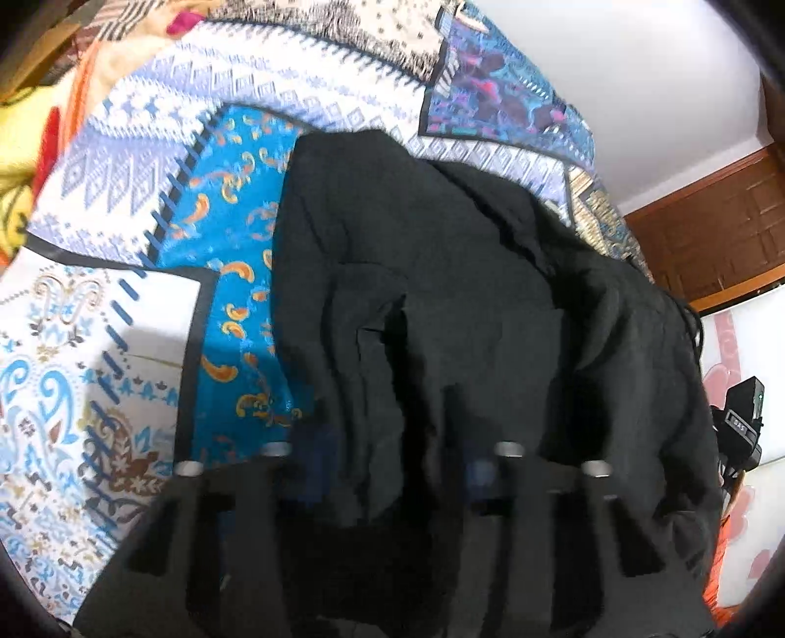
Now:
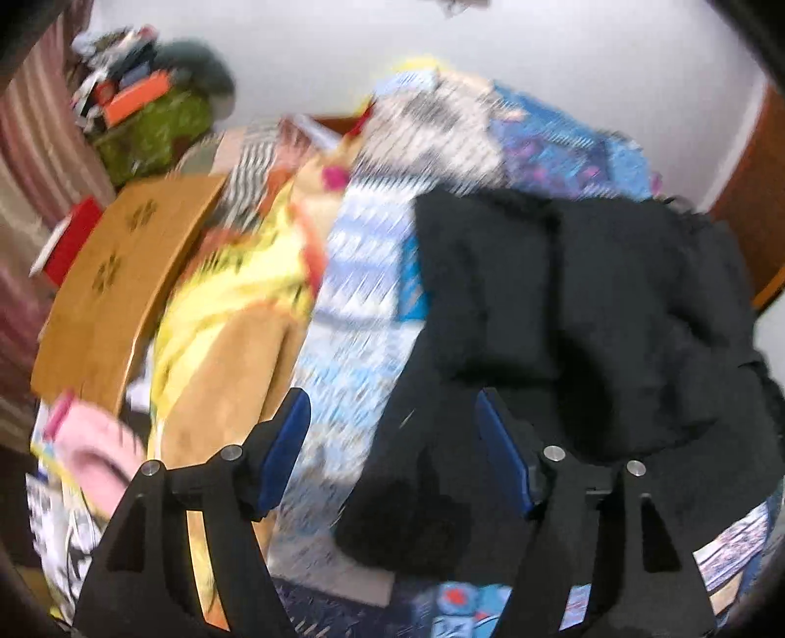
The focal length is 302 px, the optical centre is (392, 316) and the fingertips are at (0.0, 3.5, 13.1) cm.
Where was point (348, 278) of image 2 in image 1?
[104, 162]
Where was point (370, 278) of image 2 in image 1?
[134, 163]
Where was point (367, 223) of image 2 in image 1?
[185, 73]
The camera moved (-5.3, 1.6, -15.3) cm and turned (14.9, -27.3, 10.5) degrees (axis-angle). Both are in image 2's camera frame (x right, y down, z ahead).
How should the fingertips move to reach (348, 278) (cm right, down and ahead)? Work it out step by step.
Match in image 1: (104, 162)
Lens distortion: too large to triangulate
Depth by eye ≈ 29.9 cm
Right of the camera = (x − centre x) × depth / focal length = (348 − 392) × 29.9 / 302 = -4.4 cm
Down from the camera = (y − centre y) × depth / focal length = (278 − 316) × 29.9 / 302 = -3.8 cm
From the fingertips = (right, down, depth) − fingertips = (-4.4, -3.8, 29.9) − (0.0, 3.5, 13.1) = (-4.4, -7.3, 16.8) cm
Would closing now pinch that exact spot? no
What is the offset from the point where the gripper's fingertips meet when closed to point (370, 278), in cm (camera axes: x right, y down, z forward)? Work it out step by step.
Match in image 1: (134, 163)
Lens distortion: too large to triangulate
Depth by eye ≈ 30.4 cm
Right of the camera = (x − centre x) × depth / focal length = (370 − 392) × 30.4 / 302 = -2.2 cm
Down from the camera = (y − centre y) × depth / focal length = (278 − 316) × 30.4 / 302 = -3.8 cm
From the fingertips = (right, down, depth) − fingertips = (-2.2, -3.8, 30.4) − (0.0, 3.5, 13.1) = (-2.2, -7.3, 17.3) cm
Would closing now pinch that exact spot? no
